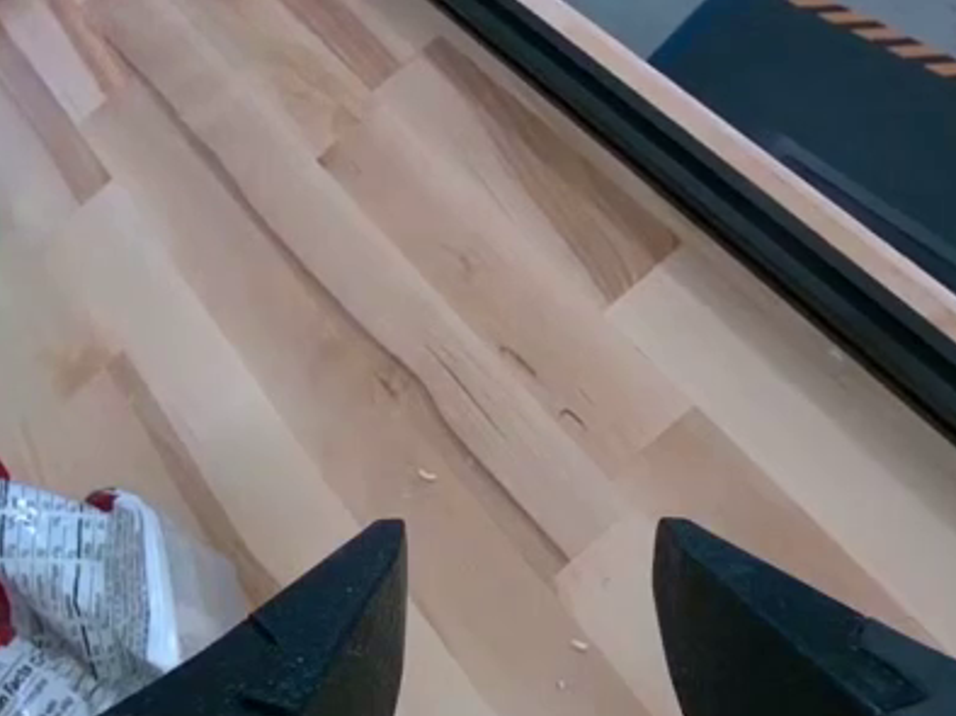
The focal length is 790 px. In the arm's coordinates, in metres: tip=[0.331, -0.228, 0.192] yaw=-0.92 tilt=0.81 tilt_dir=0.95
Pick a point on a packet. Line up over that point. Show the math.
Packet: at (59, 603)
Where the gripper would land: (664, 689)
Offset right in the image ≈ -0.174 m
Offset up in the image ≈ 0.021 m
Image right, in the arm's axes = (cos(yaw), sin(yaw)) = (cos(-0.92), sin(-0.92)) = (0.606, -0.796)
Image up, in the arm's axes = (-sin(yaw), cos(yaw)) = (0.796, 0.606)
Move = offset right × image right + offset up × image up = -0.174 × (0.606, -0.796) + 0.021 × (0.796, 0.606) = (-0.089, 0.151) m
Target = tip + move = (0.331, -0.228) + (-0.089, 0.151) = (0.242, -0.077) m
Distance to move = √((-0.089)² + 0.151²) = 0.175 m
Lined up already (within 0.02 m)? 0.175 ≥ 0.02, so no
